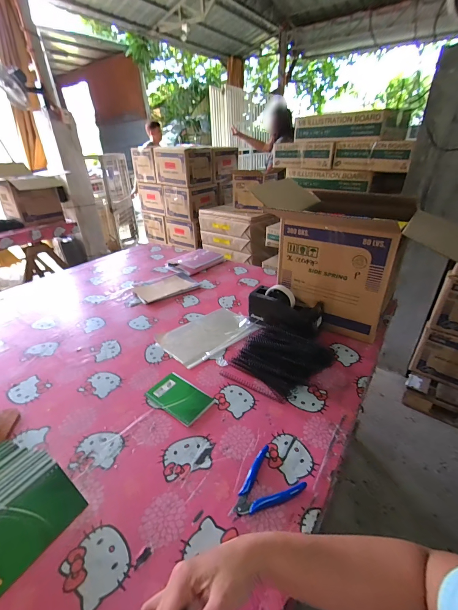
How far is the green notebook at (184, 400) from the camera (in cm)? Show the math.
Edge pixels: (155, 385), (201, 415)
True span across the view ~ 11.8 cm
Span in pixels = sqrt((201 - 155)**2 + (415 - 385)**2) = 55 px
Focal length ~ 280 px
Distance from the camera = focal length * true span / span in pixels = 280 * 11.8 / 55 = 60.1 cm
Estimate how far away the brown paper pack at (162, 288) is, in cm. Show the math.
Edge pixels: (136, 296), (192, 279)
True span across the view ~ 21.9 cm
Span in pixels = sqrt((192 - 136)**2 + (296 - 279)**2) = 59 px
Distance from the camera = focal length * true span / span in pixels = 280 * 21.9 / 59 = 103.9 cm
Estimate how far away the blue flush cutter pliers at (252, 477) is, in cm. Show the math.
Edge pixels: (233, 511), (306, 482)
True span across the view ~ 12.0 cm
Span in pixels = sqrt((306 - 233)**2 + (511 - 482)**2) = 79 px
Distance from the camera = focal length * true span / span in pixels = 280 * 12.0 / 79 = 42.5 cm
